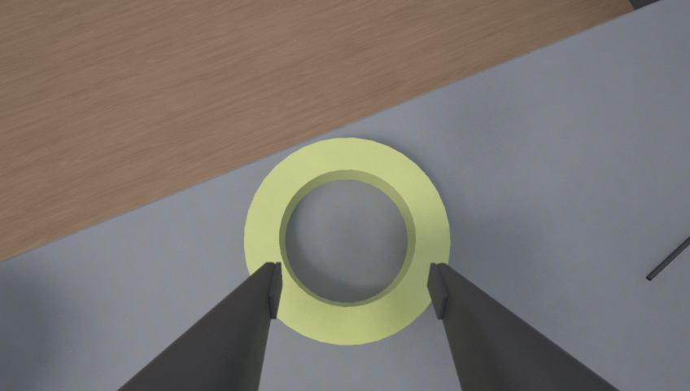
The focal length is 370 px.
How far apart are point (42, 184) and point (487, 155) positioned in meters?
1.315

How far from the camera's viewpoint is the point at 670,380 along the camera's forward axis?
215 mm

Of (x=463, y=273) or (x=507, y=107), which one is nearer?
(x=463, y=273)

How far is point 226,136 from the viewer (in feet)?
3.728

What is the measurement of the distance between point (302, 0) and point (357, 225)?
1.220 m

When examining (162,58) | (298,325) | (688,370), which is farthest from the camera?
(162,58)

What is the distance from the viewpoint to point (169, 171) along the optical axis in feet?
3.648

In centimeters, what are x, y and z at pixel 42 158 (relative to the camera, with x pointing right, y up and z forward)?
(-91.5, 11.5, 111.2)

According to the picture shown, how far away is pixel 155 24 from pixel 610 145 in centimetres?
135.9

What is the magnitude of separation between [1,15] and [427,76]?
140.7 centimetres

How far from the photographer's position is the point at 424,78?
3.898 ft

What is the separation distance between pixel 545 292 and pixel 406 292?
0.304 ft

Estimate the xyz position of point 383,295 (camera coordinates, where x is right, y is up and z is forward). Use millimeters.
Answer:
(21, -55, 202)

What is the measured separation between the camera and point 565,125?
0.244m

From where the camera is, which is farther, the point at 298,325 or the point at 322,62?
the point at 322,62

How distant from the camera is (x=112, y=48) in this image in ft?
3.890

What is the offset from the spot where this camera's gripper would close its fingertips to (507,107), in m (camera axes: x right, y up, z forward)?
(0.105, 0.089, 0.105)

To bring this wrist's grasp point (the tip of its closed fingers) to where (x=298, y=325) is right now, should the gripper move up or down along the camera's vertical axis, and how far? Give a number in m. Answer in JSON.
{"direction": "down", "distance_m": 0.039}

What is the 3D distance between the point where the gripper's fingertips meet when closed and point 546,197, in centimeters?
15.9

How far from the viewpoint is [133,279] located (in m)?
0.219

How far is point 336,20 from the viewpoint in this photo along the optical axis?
1.222m

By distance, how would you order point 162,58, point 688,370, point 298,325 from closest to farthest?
point 298,325
point 688,370
point 162,58

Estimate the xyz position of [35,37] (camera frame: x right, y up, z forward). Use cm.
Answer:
(-100.4, 51.0, 118.7)

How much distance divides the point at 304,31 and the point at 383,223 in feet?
3.740

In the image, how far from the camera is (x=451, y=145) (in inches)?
9.43

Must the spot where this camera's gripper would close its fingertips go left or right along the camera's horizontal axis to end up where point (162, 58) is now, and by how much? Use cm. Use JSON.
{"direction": "left", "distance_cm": 59.4}
